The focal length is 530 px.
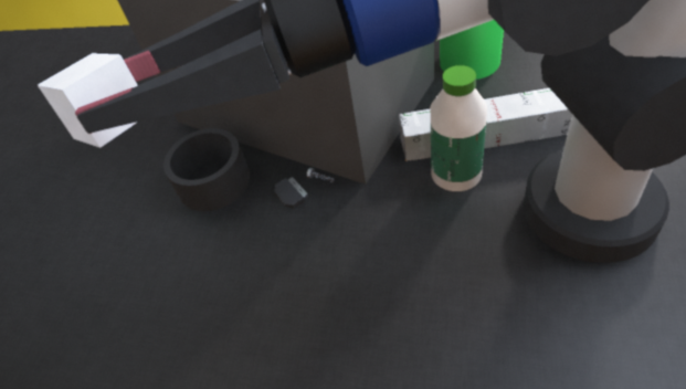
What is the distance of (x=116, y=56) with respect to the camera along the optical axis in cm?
29.2

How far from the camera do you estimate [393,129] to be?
2.092ft

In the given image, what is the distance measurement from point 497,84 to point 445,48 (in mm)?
81

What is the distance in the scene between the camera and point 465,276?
1.712ft

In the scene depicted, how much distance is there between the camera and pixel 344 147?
0.58 m

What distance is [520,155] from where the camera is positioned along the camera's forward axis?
0.61 meters

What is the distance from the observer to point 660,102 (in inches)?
14.42

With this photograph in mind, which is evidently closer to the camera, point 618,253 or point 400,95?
point 618,253

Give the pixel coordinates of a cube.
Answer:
[87,90]

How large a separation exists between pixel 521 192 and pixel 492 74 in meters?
0.20

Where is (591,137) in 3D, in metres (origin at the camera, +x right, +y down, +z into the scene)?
(0.200, -0.046, 0.438)

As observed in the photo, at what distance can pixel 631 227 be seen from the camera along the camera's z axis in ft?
1.62

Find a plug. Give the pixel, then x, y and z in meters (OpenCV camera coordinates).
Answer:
(289,192), at (-0.062, -0.002, 0.608)

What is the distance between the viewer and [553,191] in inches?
20.79

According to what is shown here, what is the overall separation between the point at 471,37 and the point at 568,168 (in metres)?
0.24

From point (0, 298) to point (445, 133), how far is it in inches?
20.49

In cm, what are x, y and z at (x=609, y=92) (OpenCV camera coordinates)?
(18.9, -7.3, 38.6)

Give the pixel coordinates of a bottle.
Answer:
[457, 130]
